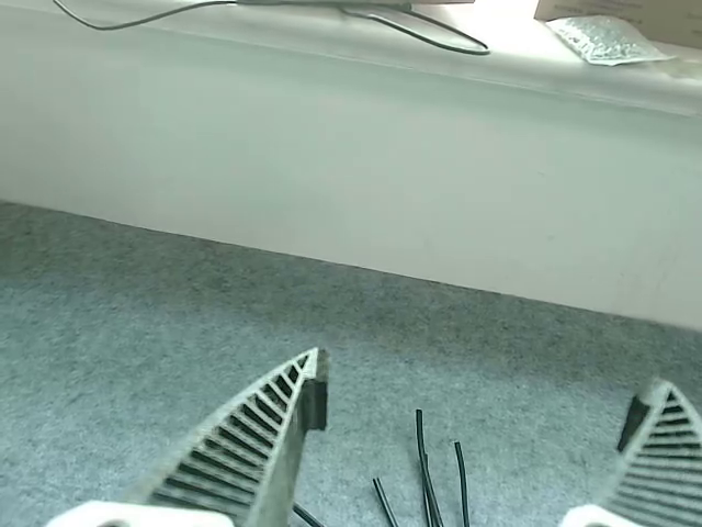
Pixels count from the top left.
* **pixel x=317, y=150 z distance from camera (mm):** 471
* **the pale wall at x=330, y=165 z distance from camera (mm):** 479
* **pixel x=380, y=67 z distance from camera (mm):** 402
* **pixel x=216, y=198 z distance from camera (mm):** 537
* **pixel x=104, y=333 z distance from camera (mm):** 473
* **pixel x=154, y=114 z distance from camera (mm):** 482
